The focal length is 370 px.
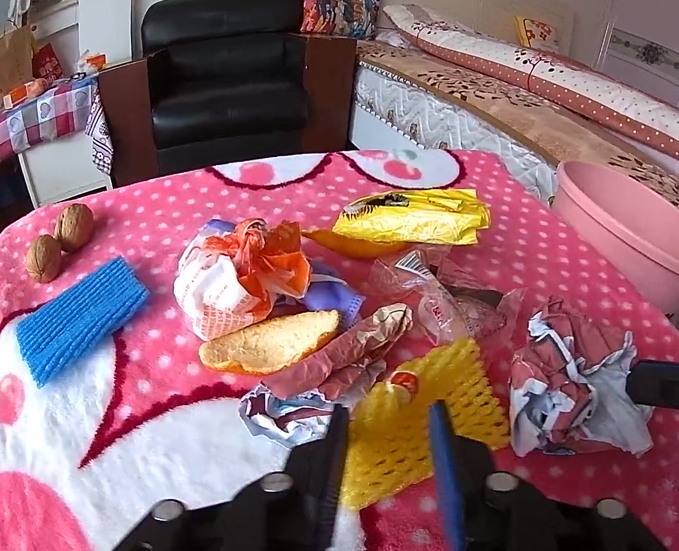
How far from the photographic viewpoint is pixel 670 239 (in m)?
0.33

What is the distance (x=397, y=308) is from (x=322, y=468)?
10.0 cm

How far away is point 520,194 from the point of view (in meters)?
0.32

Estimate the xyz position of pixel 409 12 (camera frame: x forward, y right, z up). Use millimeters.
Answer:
(1304, 254, 1176)

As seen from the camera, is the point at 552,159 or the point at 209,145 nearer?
the point at 552,159

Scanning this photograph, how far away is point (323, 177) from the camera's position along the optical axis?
0.31 m

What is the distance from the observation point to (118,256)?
22.4 cm

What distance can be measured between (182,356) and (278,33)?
1.70 metres

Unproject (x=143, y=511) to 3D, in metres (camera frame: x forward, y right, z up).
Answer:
(0.110, -0.084, -0.090)

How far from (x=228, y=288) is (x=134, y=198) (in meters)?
0.20

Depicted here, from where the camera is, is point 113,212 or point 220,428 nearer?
point 220,428

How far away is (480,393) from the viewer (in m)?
0.13

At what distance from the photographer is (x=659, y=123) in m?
0.49

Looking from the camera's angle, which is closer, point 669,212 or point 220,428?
point 220,428

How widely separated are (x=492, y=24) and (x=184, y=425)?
7.866 ft

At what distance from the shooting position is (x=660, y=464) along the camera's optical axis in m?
0.12

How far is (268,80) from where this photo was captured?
4.109 feet

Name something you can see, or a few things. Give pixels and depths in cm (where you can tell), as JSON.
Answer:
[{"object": "blue foam net", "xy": [80, 320]}, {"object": "pink dotted blanket", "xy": [658, 498], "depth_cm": 10.4}, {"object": "bed", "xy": [597, 105], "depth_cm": 62.9}, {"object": "yellow wrapper", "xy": [418, 218], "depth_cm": 20.6}, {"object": "orange-and-white bag", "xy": [244, 278], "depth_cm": 14.3}, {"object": "black armchair", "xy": [232, 87], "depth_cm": 119.2}]
